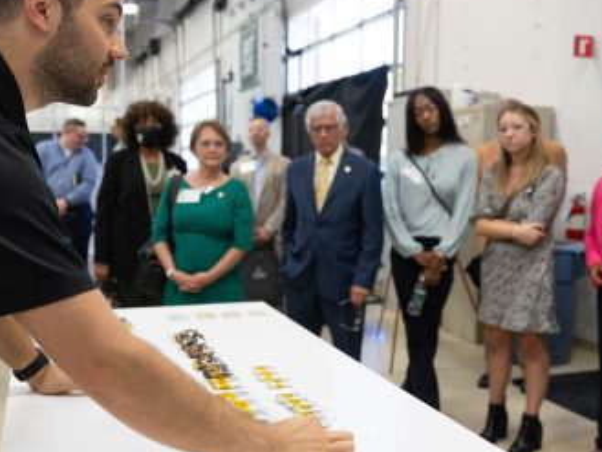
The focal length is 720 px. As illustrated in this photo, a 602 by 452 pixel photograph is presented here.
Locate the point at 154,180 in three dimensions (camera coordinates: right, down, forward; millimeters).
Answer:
(-711, -220, 3473)

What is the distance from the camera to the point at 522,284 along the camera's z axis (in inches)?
112

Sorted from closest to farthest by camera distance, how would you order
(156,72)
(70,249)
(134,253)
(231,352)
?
1. (70,249)
2. (231,352)
3. (134,253)
4. (156,72)

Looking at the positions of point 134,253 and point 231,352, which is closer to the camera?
point 231,352

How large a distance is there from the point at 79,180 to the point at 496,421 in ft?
9.84

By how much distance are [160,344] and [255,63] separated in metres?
7.51

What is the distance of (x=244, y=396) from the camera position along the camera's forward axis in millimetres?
1303

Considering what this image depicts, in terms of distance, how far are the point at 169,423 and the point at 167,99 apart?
13347mm

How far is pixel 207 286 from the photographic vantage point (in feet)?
9.06

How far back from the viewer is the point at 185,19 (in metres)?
11.9

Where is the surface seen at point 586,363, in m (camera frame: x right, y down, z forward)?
(1.60, 0.77, 4.10)

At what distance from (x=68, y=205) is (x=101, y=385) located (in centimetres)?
380

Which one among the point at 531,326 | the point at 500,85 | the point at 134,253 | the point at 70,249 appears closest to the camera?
the point at 70,249

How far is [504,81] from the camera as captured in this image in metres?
4.83

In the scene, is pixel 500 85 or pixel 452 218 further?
pixel 500 85

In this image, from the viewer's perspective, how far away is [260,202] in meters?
3.74

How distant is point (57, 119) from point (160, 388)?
9.20m

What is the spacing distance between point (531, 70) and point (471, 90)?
1.26ft

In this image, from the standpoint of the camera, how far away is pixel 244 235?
110 inches

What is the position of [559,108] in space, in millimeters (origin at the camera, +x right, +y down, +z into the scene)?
(1529, -692, 4377)

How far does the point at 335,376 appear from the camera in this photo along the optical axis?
1.45 metres

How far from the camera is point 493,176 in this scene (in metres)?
3.03
